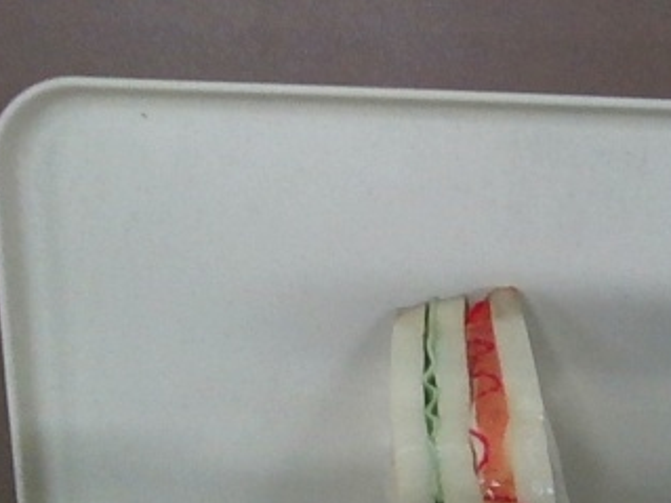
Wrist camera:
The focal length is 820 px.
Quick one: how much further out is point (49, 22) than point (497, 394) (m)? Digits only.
0.054
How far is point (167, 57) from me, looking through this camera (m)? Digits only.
0.307
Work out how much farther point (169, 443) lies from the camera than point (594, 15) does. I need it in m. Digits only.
0.043
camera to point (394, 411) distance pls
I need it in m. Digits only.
0.264
